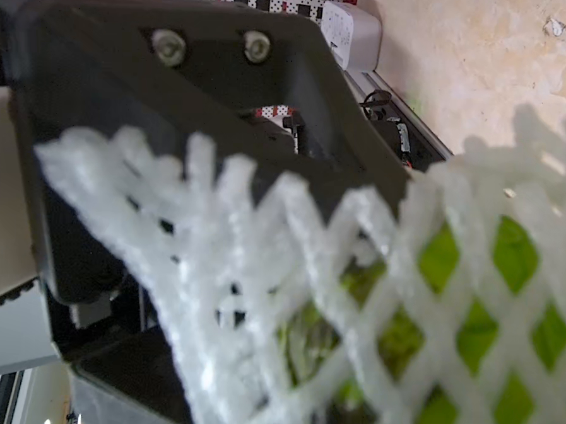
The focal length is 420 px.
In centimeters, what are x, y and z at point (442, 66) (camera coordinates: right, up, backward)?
(17.5, 15.1, -43.5)

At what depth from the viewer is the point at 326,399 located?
5.7cm

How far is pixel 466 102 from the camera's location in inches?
15.63

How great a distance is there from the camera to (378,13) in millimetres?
577

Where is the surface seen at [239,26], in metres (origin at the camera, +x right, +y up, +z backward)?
(-0.010, 0.043, -0.109)

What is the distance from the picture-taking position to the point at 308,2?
0.712 m

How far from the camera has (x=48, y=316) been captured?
147mm

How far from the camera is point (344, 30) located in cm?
58.8

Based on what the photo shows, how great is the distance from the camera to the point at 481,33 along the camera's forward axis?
365 millimetres

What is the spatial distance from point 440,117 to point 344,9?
24.2 centimetres

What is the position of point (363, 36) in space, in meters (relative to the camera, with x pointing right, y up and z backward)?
(0.111, 0.231, -0.572)

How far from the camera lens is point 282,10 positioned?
0.714 m

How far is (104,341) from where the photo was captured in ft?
0.481

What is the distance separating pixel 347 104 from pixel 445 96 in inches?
15.18
